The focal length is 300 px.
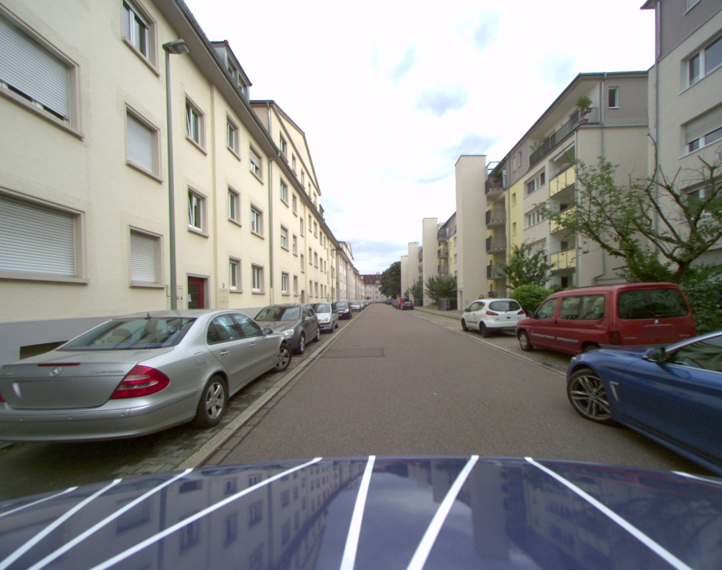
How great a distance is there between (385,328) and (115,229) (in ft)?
40.4

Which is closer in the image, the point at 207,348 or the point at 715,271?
the point at 207,348

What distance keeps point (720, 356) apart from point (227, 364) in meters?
5.08

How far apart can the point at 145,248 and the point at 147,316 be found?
1885 mm

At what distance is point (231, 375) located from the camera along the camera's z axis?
14.1ft

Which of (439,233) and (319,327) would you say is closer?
(319,327)

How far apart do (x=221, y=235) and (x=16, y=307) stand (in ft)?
24.9

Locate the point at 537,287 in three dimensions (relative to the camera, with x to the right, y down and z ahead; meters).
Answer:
(11.91, 0.15, 19.91)

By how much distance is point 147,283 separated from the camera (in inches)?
347

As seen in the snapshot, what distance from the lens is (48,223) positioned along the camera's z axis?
20.8 ft

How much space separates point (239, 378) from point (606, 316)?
6.54m

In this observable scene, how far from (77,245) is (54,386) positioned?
17.7 feet

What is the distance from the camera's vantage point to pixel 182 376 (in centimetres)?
333

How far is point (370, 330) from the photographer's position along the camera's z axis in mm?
16032

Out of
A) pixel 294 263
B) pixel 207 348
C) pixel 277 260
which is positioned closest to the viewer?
pixel 207 348

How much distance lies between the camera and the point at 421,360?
792 centimetres

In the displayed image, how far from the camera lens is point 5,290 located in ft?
17.8

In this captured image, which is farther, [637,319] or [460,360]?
[460,360]

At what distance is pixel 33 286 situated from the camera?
5762mm

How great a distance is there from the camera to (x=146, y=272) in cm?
881

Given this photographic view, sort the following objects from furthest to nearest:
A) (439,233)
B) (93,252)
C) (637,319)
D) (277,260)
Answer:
(439,233) > (277,260) > (93,252) > (637,319)

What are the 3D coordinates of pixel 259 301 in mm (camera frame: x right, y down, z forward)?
(-5322, 882, 16500)

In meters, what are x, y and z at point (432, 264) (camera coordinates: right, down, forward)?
(13.24, -3.72, 55.50)
